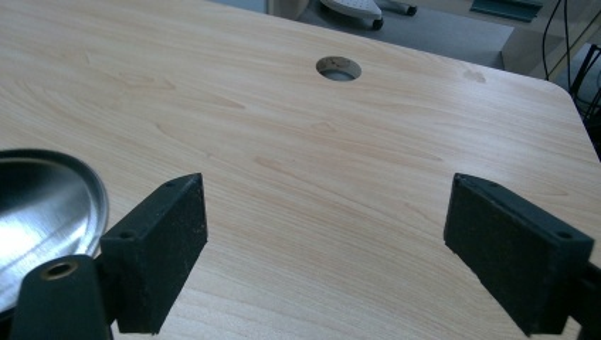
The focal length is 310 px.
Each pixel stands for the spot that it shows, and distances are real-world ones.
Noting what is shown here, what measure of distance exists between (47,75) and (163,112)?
0.416 ft

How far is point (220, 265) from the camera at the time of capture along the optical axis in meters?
0.18

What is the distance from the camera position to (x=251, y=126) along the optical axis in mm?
264

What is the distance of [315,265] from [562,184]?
218 millimetres

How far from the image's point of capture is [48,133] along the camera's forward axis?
0.24 m

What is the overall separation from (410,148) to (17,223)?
0.928 feet

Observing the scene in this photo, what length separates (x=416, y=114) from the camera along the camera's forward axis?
294mm

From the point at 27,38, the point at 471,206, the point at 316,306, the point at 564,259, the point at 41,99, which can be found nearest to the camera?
the point at 564,259

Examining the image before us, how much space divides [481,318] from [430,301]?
29 millimetres

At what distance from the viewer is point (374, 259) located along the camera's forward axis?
0.19 metres

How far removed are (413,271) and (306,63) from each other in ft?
0.79

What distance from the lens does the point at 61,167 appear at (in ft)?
0.71

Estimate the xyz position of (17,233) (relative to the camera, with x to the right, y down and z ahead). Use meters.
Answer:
(-0.170, 0.038, 0.184)

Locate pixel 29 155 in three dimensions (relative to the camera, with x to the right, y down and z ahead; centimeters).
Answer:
(-19.5, -1.0, 22.0)

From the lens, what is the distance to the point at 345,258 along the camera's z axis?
193 mm

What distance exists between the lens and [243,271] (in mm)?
182

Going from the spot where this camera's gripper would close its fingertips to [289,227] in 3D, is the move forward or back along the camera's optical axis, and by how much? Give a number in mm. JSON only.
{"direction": "forward", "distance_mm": 92}

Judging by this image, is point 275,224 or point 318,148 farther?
point 318,148

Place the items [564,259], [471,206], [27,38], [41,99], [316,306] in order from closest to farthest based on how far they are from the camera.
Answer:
1. [564,259]
2. [471,206]
3. [316,306]
4. [41,99]
5. [27,38]

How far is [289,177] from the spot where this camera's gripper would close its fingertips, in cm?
12.0

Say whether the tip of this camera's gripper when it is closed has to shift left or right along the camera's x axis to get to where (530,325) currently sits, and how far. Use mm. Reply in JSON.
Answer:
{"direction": "right", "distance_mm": 42}

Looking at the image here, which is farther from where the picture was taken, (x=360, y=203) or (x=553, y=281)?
(x=360, y=203)

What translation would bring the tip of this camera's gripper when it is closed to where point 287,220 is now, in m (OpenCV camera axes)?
(-0.018, 0.028, 0.095)

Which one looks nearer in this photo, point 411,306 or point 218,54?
point 411,306

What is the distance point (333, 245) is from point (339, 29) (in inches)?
67.47

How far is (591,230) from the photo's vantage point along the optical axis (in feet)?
0.73

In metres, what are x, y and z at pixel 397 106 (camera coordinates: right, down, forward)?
(0.095, -0.061, 0.299)
